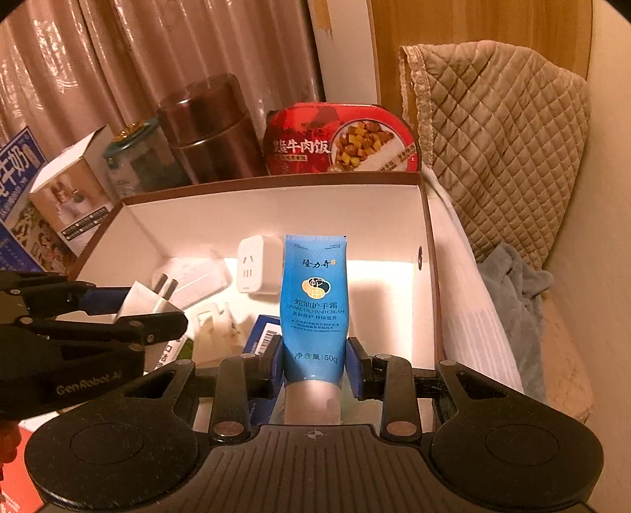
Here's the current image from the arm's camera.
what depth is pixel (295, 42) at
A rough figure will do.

approx. 909mm

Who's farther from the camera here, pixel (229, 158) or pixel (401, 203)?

pixel (229, 158)

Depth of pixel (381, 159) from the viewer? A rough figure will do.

approx. 327mm

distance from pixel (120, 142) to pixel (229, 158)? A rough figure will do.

approx. 172mm

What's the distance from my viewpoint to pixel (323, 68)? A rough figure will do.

approx. 904mm

